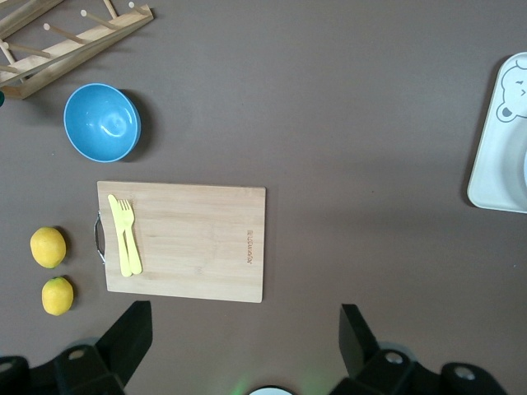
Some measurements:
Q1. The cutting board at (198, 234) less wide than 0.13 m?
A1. no

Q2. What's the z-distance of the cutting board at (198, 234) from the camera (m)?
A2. 0.629 m

